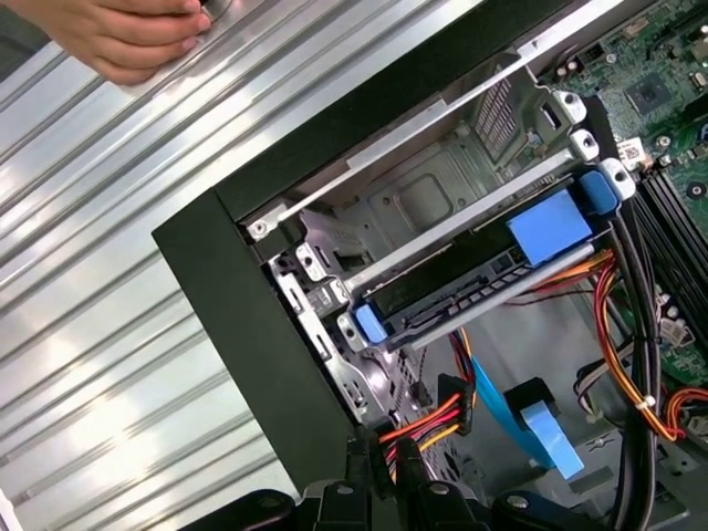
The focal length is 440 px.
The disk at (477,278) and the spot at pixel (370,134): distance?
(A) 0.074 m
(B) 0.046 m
A
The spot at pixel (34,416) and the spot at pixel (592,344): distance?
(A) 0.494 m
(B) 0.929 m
A
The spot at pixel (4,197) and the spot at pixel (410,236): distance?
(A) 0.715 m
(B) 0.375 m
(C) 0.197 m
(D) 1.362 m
B
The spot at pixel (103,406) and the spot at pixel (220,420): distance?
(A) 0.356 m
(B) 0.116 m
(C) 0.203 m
B
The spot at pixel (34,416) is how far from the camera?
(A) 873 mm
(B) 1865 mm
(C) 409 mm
C
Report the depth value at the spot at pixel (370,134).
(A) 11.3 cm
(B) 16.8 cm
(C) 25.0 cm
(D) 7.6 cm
B
